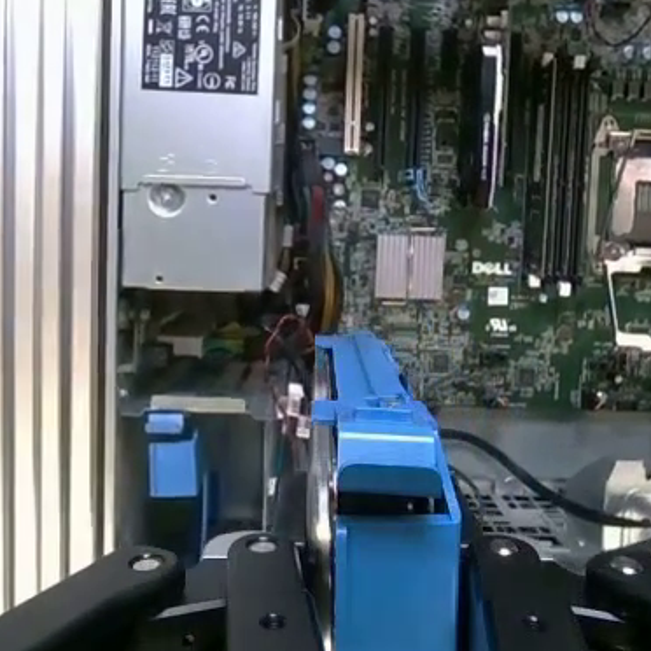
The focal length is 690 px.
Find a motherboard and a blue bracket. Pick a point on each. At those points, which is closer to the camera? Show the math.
Motherboard: at (543, 140), depth ≈ 43.8 cm
Blue bracket: at (394, 559), depth ≈ 11.0 cm
Comparison: 11.0 < 43.8
Closer to the camera: blue bracket
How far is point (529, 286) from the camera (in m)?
0.436
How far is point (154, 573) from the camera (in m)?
0.105
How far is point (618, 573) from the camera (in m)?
0.112
